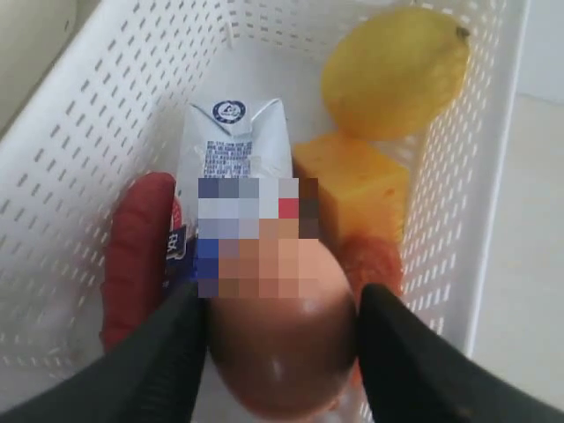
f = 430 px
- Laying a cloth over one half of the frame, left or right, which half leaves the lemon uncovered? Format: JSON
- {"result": "left"}
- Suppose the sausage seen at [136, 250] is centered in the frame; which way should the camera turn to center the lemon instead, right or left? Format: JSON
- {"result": "right"}
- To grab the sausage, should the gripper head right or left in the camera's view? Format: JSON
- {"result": "left"}
